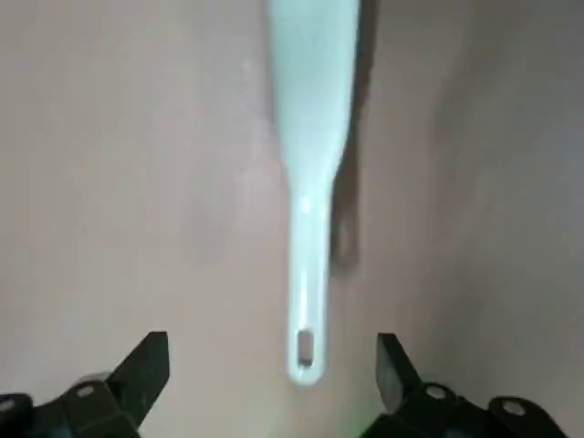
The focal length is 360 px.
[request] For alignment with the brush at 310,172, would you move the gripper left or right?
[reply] right
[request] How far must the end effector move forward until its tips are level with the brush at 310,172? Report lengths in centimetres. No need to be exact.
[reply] 5 centimetres
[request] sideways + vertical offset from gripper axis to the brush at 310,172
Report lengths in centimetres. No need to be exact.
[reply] right 2 centimetres, up 7 centimetres
